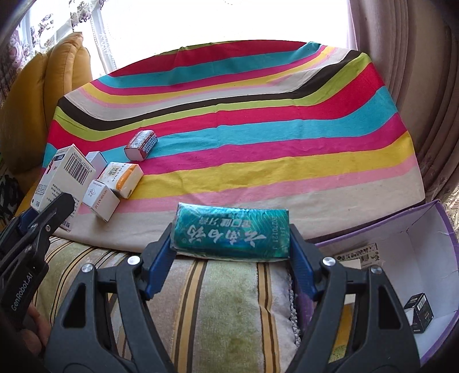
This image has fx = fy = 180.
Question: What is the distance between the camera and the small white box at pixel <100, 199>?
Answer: 18.8 cm

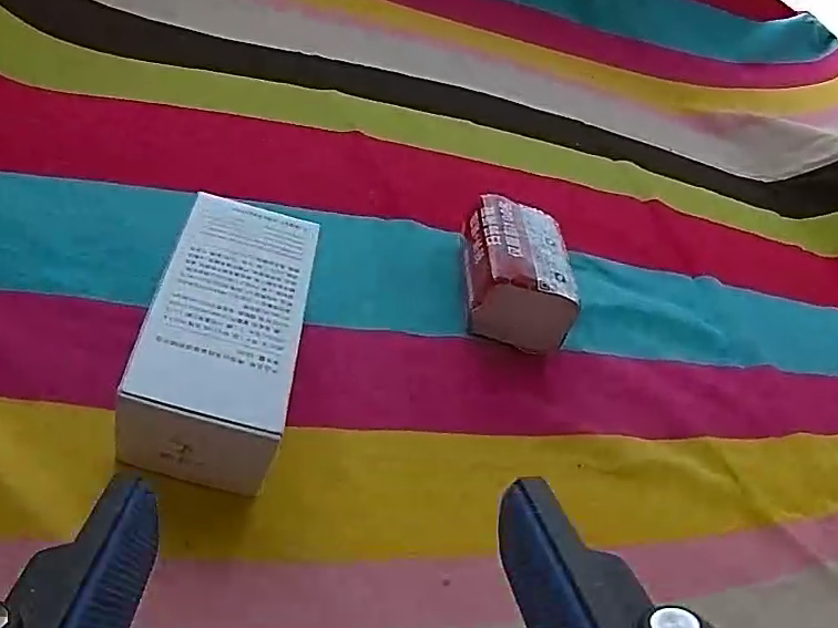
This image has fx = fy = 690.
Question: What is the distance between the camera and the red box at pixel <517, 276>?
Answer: 23.8 cm

